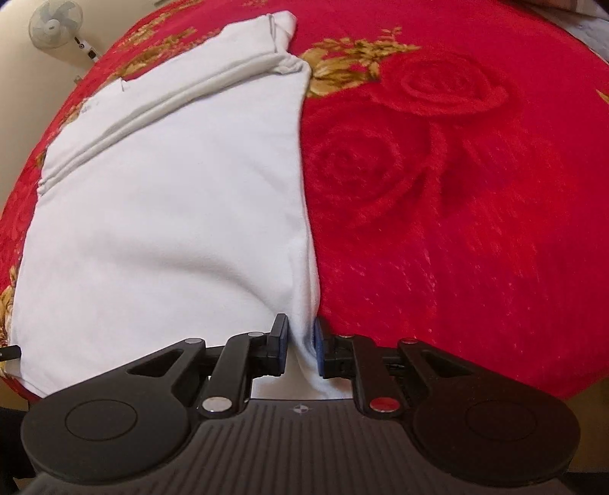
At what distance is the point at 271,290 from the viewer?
152 millimetres

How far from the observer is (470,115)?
7.34 inches

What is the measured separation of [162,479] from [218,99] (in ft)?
1.038

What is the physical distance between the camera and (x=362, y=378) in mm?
68

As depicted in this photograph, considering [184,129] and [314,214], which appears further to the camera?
[184,129]

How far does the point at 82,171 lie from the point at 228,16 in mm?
458

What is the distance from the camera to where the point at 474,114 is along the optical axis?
0.611 feet

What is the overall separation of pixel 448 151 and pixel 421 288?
0.347 ft

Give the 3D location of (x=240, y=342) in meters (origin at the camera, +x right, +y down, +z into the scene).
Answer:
(-0.021, 0.030, 0.091)

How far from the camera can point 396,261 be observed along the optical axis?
0.164 metres

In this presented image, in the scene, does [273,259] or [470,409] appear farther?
[273,259]

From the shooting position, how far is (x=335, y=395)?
12.9 cm

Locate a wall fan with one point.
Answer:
(55,23)

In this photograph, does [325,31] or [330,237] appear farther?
[325,31]

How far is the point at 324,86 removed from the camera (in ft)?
0.782

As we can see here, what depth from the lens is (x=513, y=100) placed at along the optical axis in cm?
18.4

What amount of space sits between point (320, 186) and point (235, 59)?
21.4cm

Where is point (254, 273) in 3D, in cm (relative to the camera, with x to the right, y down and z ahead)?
(-2.7, 1.1, 16.0)
